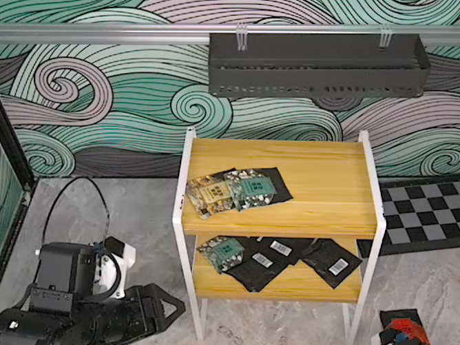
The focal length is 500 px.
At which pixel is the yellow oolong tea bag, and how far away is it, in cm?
(210, 194), 74.3 cm
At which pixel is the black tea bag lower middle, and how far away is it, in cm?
(318, 253), 88.6 cm
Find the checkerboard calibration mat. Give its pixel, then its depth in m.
(416, 213), 1.118 m
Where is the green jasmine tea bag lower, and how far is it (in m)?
(224, 253), 0.886 m
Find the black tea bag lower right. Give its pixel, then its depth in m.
(332, 260), 0.877 m
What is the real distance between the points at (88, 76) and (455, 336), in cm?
91.9
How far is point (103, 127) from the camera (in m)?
1.16
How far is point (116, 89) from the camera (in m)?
1.09
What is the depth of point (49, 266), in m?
0.57
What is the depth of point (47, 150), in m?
1.22
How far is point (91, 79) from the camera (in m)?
1.08
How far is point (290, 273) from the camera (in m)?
0.86
